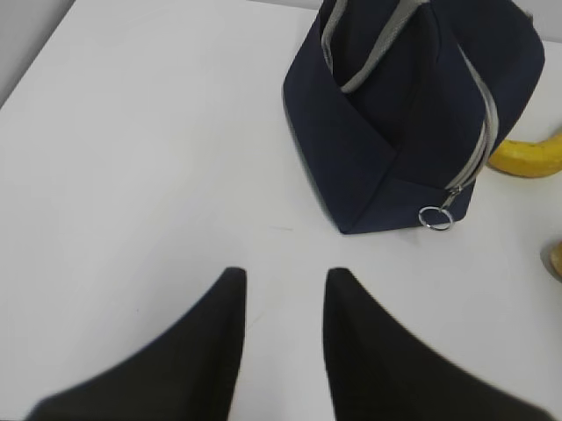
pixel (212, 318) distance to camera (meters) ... 0.094
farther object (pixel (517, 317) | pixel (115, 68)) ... pixel (115, 68)
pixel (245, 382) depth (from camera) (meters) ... 0.330
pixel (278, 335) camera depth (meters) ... 0.354
